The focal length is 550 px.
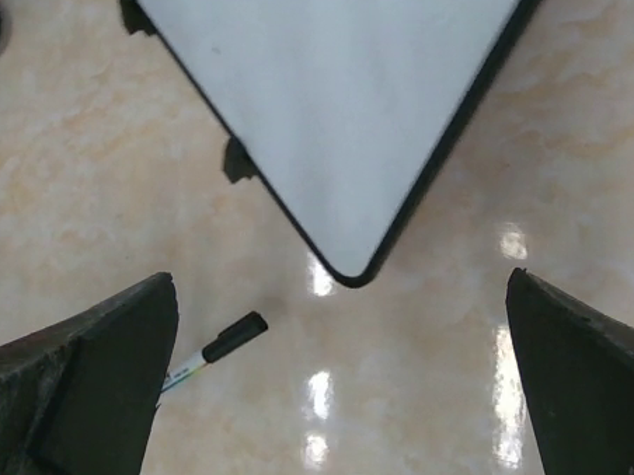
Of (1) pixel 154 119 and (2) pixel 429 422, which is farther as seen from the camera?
(1) pixel 154 119

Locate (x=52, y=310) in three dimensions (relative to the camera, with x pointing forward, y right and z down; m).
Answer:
(0.457, -0.210, 0.058)

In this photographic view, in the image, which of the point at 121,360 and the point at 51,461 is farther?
the point at 121,360

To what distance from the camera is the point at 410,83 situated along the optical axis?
0.194 m

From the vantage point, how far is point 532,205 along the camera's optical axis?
0.265 meters

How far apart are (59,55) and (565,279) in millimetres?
424

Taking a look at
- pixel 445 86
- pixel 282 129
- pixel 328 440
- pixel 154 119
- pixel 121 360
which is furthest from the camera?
pixel 154 119

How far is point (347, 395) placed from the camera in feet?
1.046

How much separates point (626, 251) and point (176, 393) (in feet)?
0.967

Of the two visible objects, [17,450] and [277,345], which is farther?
[277,345]

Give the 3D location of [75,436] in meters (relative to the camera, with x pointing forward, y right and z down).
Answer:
(0.098, -0.041, 0.034)

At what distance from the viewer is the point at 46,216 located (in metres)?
0.463

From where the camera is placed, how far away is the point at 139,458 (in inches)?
5.02

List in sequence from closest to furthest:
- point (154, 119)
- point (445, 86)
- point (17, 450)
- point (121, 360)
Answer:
point (17, 450) < point (121, 360) < point (445, 86) < point (154, 119)

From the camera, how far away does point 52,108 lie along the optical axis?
46.1cm

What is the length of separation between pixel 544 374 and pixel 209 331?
281 millimetres

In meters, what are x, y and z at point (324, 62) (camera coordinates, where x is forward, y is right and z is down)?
(0.226, 0.003, -0.073)

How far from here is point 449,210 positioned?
28.7cm

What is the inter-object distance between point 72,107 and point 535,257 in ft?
1.224

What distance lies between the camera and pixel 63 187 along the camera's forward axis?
1.484 feet

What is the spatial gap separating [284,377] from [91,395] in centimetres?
24.6

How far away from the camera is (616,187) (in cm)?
24.5

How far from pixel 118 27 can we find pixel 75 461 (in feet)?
1.300
